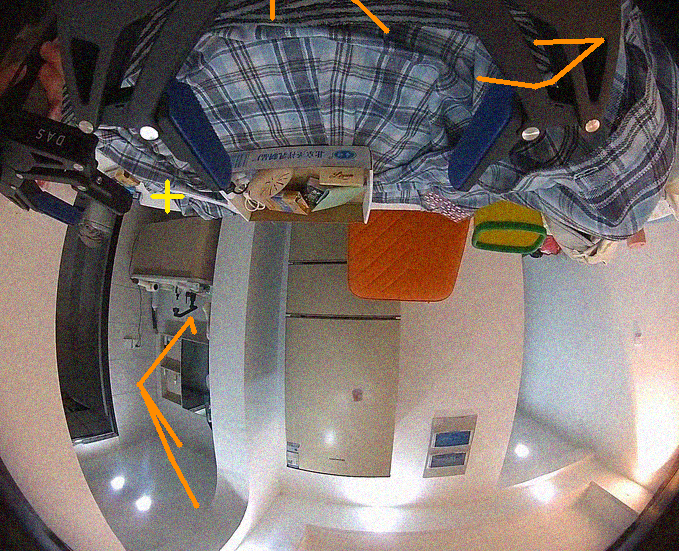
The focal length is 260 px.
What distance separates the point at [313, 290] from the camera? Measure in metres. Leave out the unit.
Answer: 1.187
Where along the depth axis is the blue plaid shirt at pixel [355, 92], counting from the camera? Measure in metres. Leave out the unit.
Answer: 0.234
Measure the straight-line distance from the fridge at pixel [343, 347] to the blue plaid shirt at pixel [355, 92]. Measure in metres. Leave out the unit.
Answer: 1.038
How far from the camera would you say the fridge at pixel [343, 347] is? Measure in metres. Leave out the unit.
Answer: 1.115
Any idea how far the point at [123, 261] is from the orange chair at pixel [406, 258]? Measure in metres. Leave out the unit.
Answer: 2.058
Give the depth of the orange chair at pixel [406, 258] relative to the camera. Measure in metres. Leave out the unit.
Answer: 0.731
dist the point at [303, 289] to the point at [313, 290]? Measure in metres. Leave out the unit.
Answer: 0.051
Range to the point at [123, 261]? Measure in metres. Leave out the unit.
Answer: 1.538
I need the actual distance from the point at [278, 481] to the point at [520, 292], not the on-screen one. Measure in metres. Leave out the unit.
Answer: 2.273
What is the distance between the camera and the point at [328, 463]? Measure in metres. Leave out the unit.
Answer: 1.007
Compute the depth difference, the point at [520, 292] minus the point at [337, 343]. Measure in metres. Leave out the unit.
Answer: 0.363
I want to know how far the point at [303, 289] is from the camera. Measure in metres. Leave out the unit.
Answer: 1.197
